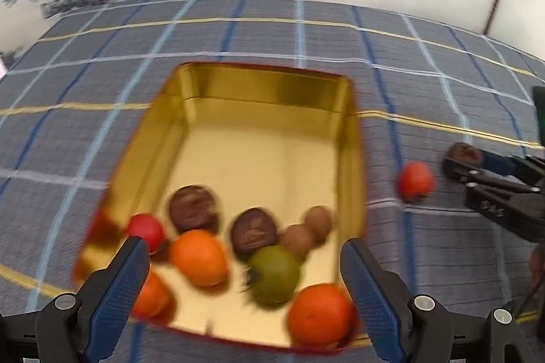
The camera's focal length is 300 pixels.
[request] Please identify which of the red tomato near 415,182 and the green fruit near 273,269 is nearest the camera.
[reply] the green fruit
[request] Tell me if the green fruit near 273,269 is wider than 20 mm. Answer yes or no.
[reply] yes
